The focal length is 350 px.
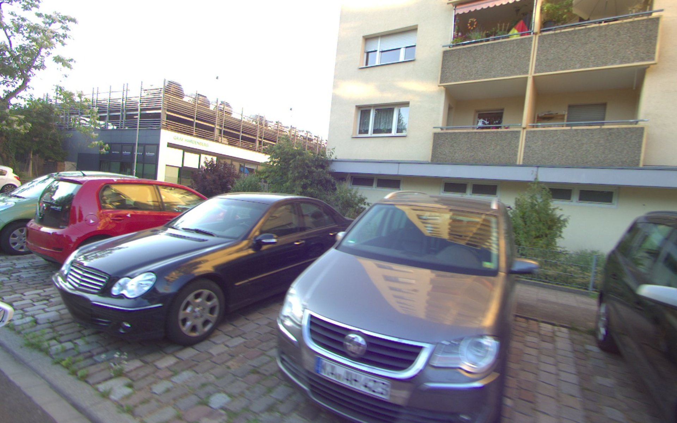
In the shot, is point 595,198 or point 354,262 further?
point 595,198

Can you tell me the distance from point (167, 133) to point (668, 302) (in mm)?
32659

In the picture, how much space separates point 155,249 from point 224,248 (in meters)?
0.67

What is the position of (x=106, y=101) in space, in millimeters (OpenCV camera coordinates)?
(-22554, -11102, 33588)

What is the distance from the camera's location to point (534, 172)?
10.2m

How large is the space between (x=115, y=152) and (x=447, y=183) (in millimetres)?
31736

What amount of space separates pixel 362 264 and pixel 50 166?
142ft

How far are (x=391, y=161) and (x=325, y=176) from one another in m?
2.66

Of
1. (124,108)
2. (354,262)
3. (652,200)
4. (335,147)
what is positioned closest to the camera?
(354,262)

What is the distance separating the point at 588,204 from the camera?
1016 cm

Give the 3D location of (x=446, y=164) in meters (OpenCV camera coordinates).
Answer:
(3.57, -1.81, 11.63)

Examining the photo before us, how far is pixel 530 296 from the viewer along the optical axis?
20.4 feet

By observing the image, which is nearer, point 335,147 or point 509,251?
point 509,251

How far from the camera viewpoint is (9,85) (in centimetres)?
2341

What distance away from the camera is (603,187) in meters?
9.96

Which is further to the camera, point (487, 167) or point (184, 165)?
point (184, 165)

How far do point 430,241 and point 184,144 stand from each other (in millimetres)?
31140

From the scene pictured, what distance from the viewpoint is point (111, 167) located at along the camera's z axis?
37050 mm

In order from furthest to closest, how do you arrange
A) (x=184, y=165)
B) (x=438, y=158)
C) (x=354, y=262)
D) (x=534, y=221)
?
(x=184, y=165)
(x=438, y=158)
(x=534, y=221)
(x=354, y=262)

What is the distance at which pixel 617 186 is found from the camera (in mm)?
9250

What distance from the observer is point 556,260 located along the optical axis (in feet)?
25.5

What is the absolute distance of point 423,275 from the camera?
2.77 meters

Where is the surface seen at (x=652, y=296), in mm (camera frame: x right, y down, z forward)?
(2124, 495, 2366)
